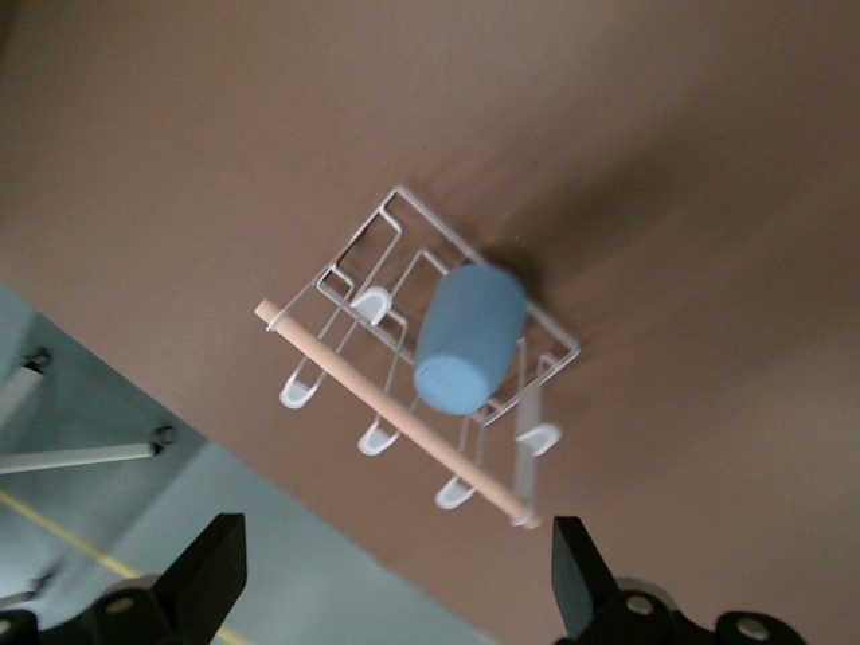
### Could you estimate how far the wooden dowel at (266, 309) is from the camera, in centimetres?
approx. 32.9 cm

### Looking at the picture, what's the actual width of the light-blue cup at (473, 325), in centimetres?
approx. 7.0 cm

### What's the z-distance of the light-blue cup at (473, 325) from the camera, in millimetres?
approx. 366 mm

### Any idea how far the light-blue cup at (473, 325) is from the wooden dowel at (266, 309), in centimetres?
approx. 13.9 cm

